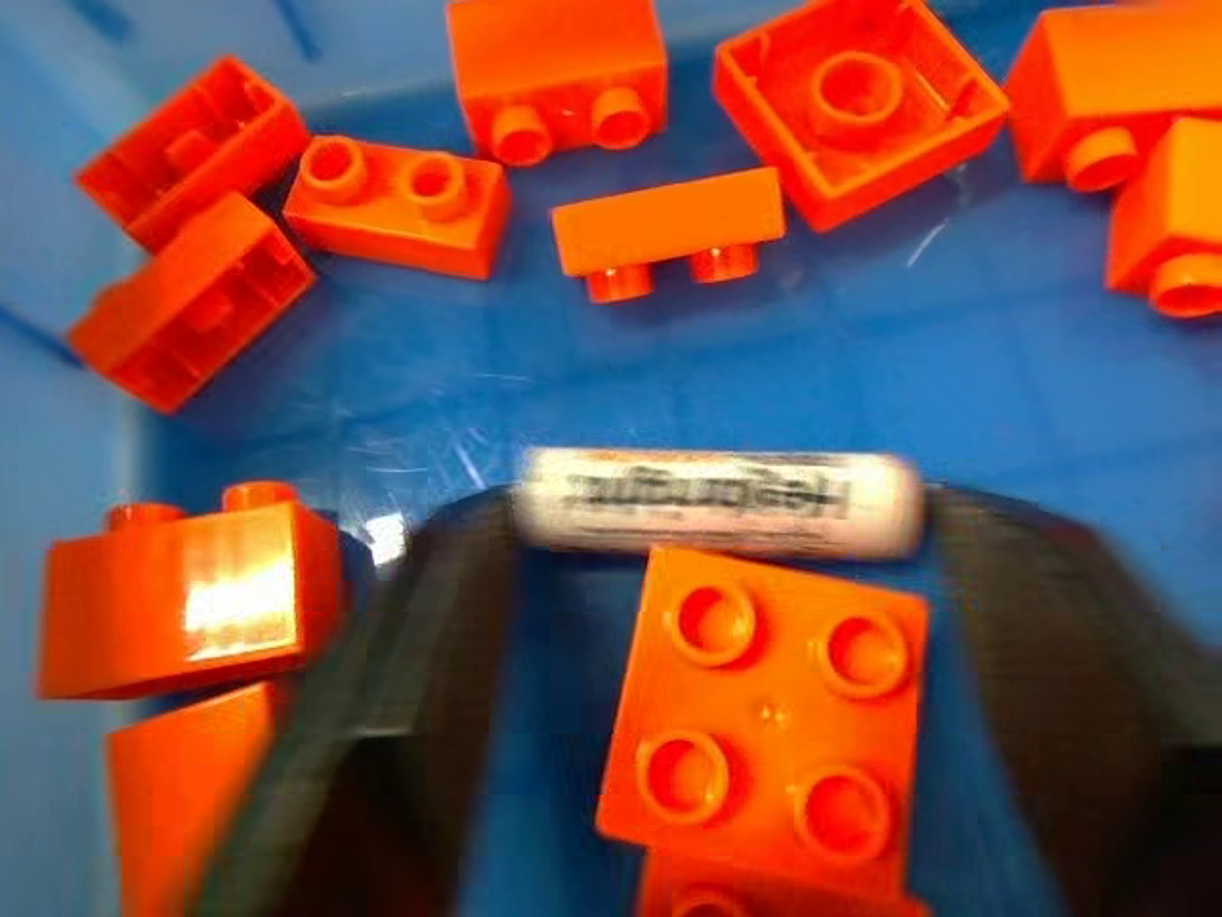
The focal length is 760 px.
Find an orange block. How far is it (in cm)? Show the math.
Pixel: (413, 209)
Edge pixels: (295, 185), (505, 224)
Apparent span = √((505 - 295)² + (224 - 185)²) = 214 px
Physical span ≈ 3.4 cm
Distance from the camera = focal length × physical span / apparent span = 760 × 3.4 / 214 = 12.1 cm
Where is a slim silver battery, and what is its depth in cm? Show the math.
Pixel: (816, 505)
Edge pixels: (514, 495), (922, 508)
Apparent span = √((922 - 514)² + (508 - 495)²) = 408 px
Physical span ≈ 5.3 cm
Distance from the camera = focal length × physical span / apparent span = 760 × 5.3 / 408 = 9.9 cm
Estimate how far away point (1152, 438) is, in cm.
10.7
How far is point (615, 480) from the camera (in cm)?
9.9
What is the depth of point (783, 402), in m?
0.113
